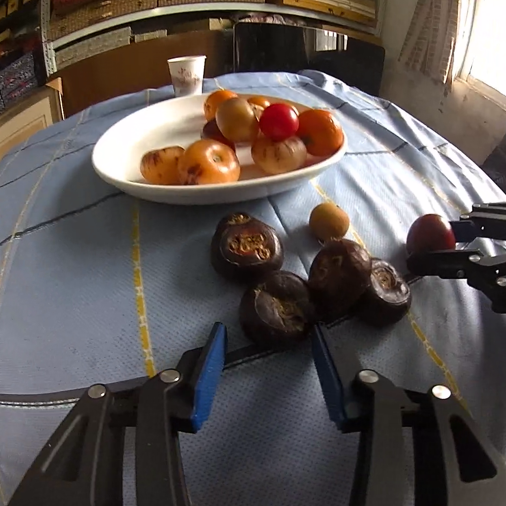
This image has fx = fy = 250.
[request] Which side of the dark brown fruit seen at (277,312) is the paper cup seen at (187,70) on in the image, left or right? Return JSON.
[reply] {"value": "left"}
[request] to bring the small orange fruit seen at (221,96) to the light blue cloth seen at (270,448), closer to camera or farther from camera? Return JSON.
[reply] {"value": "closer"}
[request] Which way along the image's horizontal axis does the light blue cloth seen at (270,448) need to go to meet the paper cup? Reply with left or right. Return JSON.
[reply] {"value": "left"}
